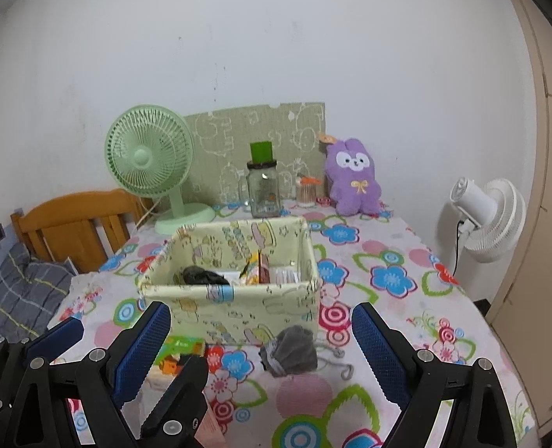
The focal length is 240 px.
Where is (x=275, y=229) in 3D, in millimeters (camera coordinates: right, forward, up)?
(-1, 356, -9)

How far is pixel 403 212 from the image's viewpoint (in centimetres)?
74.4

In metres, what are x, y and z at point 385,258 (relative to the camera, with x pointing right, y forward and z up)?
(0.202, 0.407, -0.061)

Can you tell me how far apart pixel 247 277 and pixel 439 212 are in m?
0.78

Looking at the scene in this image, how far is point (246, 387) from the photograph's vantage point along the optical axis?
211mm

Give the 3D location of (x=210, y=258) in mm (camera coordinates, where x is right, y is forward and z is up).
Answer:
(-106, 375, -55)

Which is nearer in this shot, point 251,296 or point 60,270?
point 251,296

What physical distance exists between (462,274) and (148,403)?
4.122 feet

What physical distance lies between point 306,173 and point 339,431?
637 millimetres

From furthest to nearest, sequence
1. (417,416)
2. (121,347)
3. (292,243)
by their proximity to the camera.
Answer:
(292,243), (121,347), (417,416)

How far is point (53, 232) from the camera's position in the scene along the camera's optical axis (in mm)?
723

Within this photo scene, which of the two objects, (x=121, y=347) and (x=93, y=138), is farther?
(x=93, y=138)

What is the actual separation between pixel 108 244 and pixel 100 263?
10.3 cm

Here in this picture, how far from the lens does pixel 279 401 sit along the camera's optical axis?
0.639ft

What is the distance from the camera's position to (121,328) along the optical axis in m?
0.28

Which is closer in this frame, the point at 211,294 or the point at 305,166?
the point at 211,294

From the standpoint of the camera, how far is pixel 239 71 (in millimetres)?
566

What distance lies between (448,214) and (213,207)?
2.766ft

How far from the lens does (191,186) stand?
0.71m

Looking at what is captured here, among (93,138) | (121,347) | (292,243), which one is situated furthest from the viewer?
(93,138)

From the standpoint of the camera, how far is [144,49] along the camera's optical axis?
19.95 inches

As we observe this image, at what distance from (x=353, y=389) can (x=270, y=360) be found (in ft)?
0.32

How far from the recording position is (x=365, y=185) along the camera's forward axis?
56.6 cm
